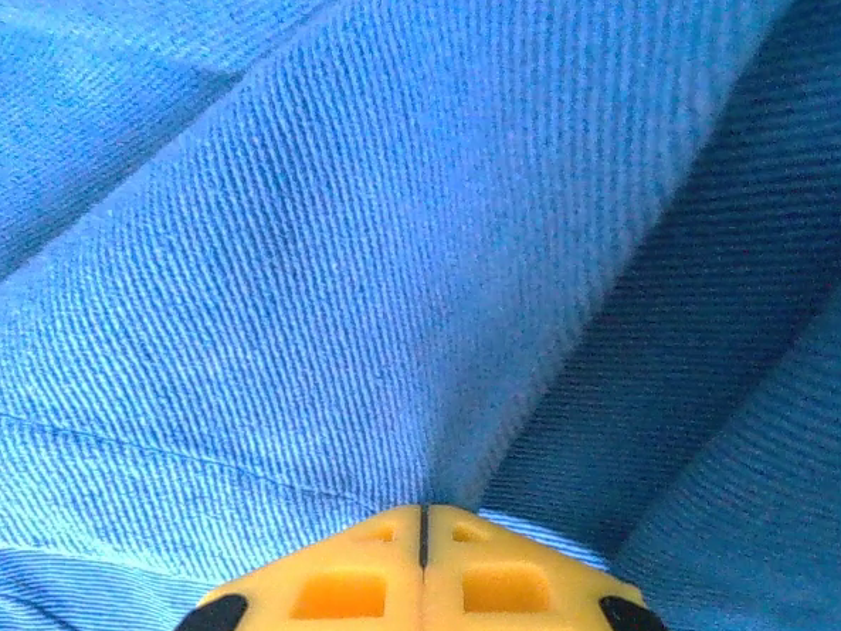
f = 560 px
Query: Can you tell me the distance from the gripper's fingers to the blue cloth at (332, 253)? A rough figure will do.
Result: 5 cm
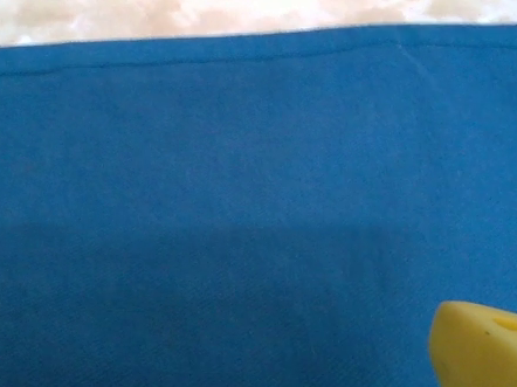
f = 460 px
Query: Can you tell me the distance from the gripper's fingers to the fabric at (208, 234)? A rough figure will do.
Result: 7 cm
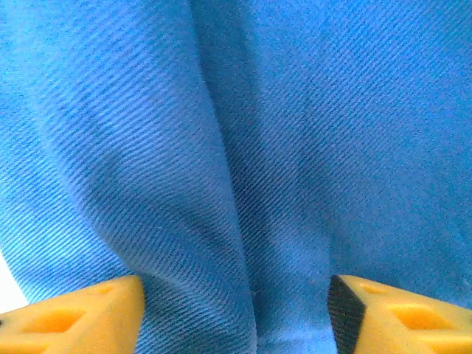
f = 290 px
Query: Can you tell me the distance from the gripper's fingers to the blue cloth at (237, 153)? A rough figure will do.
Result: 4 cm
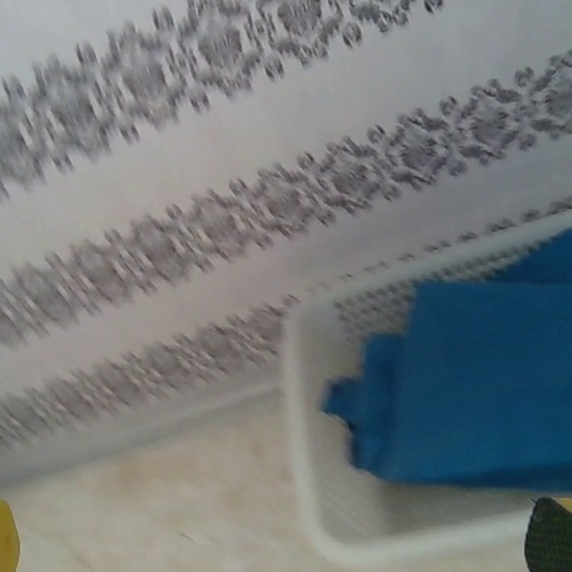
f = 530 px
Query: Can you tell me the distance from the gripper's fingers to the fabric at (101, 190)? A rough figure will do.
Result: 39 cm
